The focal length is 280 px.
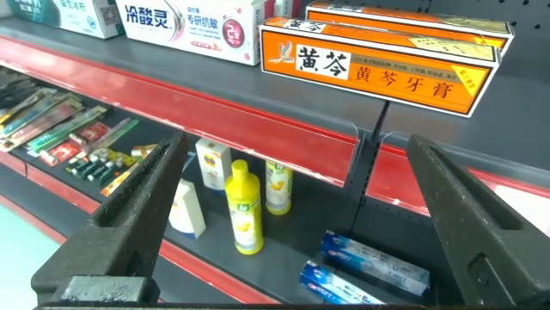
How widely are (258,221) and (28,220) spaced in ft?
3.523

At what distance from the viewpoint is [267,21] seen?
0.267 meters

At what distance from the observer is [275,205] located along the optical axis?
0.630 metres

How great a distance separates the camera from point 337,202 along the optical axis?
0.669 m

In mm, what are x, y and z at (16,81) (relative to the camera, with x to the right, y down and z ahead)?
(-926, -279, 1010)

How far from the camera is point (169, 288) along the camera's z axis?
2.768ft

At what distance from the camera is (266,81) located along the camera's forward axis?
0.275 m

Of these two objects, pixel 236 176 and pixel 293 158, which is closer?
pixel 293 158

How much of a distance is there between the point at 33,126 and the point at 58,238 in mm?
412

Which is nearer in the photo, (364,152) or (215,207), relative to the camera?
(364,152)

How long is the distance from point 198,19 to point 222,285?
48.2 cm

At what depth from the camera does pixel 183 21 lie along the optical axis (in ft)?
1.031

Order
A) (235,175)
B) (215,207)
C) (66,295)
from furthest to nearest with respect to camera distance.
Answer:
1. (215,207)
2. (235,175)
3. (66,295)

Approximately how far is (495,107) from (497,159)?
0.077m

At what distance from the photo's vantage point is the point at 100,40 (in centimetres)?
36.4

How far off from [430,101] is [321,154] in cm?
10.0

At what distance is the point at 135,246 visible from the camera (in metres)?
0.081

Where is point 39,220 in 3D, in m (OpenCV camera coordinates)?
(-0.853, 0.222, 1.018)

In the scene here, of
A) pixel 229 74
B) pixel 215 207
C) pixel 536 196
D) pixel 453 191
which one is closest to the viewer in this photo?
pixel 453 191

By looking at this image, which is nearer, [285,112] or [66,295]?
[66,295]

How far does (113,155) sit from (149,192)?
2.629ft

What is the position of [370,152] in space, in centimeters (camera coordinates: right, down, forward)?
(7.4, -0.5, 21.9)

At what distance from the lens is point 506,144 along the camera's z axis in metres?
0.205
